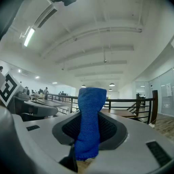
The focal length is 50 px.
Q: Distance of the surface at column 119, row 79 from the lens? [cm] Just the number.
A: 502
Q: The surface at column 57, row 44 is less than 400 centimeters from camera, true?
A: Yep.
Q: Distance of the cloth near column 88, row 124 from the lens? [cm] Just the number.
A: 9
Q: In three-dimensional space, how far apart are the cloth near column 88, row 124 and the surface at column 132, row 52? [cm] Just the number.
A: 374
Q: How much distance separates the camera from the surface at column 64, row 79? [cm] Just the number.
A: 531
Q: Is it the case that the surface at column 86, row 130 lies farther from the camera than the surface at column 111, row 87?
A: Nope.
Q: Would the surface at column 88, row 110 be more than 6.5 centimeters from the camera in this shot?
A: Yep.
Q: Depth estimate for the surface at column 132, row 52, please. [cm] Just the number.
A: 196
